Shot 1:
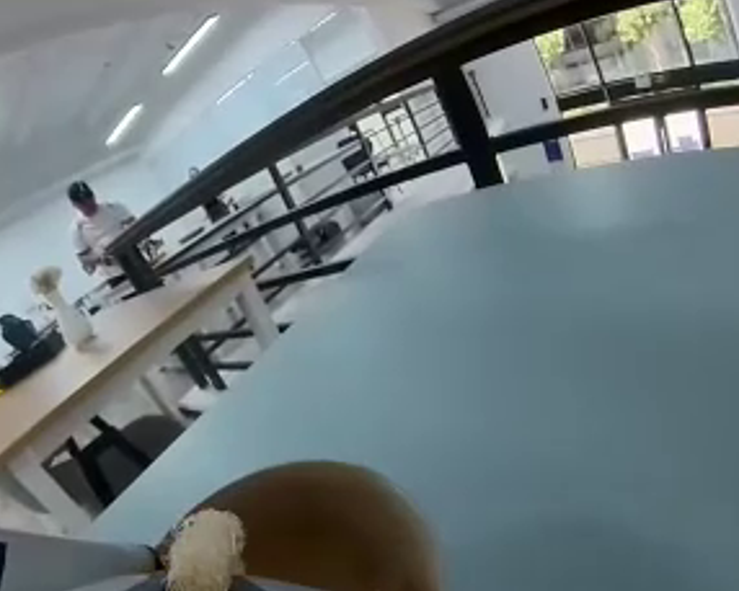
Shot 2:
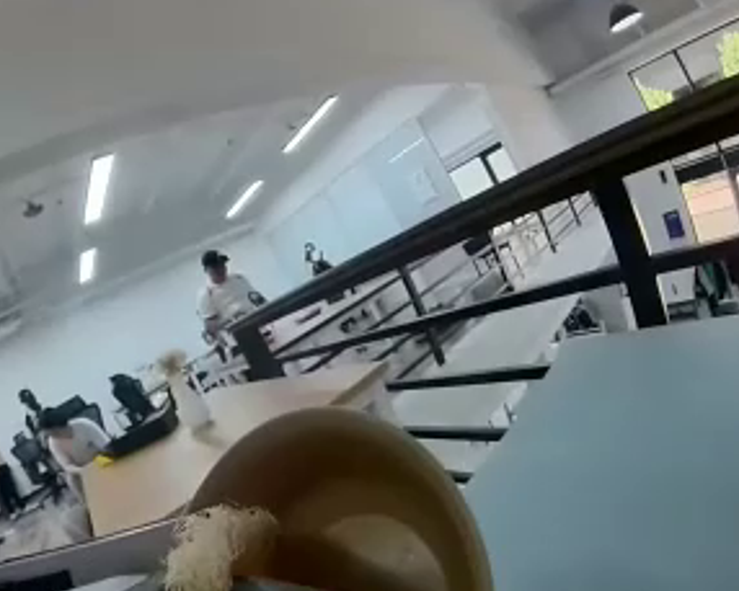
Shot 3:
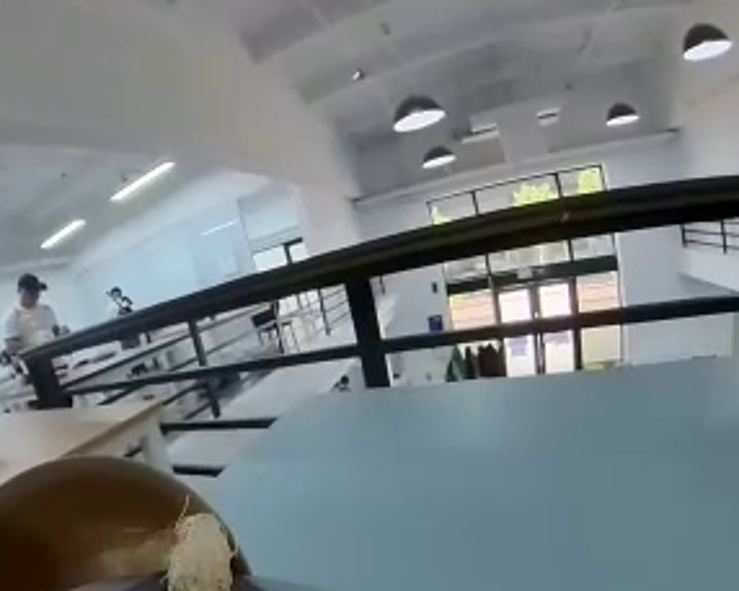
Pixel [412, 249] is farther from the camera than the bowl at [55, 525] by 0.77 metres.
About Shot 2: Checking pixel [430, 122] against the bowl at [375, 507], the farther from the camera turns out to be pixel [430, 122].
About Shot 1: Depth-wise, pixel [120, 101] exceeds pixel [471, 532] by 4.72 metres.
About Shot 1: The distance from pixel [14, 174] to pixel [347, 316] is 6.01 metres.
